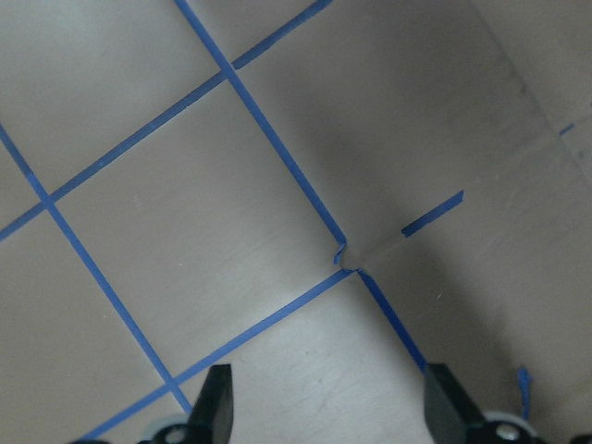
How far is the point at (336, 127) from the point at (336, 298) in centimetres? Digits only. 17.9
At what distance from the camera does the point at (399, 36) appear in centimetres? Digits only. 43.1
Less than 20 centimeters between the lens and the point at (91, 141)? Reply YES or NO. NO
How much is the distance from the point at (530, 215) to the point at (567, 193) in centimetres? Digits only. 4.2
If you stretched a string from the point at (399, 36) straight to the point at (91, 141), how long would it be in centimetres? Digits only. 34.0
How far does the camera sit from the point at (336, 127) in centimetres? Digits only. 44.1
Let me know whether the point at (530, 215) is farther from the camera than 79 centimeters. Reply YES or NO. NO
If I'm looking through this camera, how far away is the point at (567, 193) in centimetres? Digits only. 43.2
